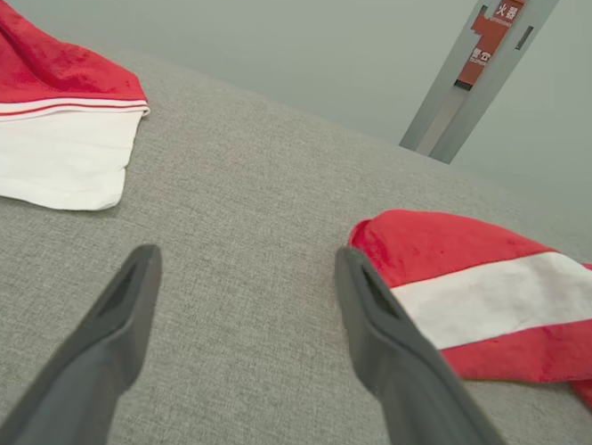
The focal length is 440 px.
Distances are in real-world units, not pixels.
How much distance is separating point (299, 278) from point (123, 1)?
659 mm

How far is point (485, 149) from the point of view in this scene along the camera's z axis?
0.792 meters

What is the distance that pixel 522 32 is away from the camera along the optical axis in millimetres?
692

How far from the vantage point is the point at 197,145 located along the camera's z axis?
31.3 cm

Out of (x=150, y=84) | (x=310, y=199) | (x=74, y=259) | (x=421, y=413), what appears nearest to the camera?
(x=421, y=413)

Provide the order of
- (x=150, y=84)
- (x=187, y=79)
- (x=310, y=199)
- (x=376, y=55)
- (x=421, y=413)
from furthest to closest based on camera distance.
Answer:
(x=376, y=55) → (x=187, y=79) → (x=150, y=84) → (x=310, y=199) → (x=421, y=413)

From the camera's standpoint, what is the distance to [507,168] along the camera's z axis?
2.652ft

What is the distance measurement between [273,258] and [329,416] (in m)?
0.092

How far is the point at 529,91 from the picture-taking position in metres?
0.736

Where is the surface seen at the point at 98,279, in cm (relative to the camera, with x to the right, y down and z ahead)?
(-9.5, 2.7, 19.7)

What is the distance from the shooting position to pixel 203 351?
0.625 ft

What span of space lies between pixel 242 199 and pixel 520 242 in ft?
0.524

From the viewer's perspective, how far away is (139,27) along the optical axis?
27.97 inches

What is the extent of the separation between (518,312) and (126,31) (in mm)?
723

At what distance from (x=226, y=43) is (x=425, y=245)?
59.7 centimetres

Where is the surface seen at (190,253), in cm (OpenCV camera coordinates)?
(-5.7, 1.7, 22.9)

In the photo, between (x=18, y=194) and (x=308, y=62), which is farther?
(x=308, y=62)

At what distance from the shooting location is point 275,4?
68.5 centimetres

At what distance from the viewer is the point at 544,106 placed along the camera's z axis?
746 millimetres

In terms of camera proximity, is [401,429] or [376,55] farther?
[376,55]

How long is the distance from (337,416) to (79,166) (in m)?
0.197

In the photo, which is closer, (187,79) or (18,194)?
(18,194)

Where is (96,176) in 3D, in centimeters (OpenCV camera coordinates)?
(-11.8, -2.8, 24.5)
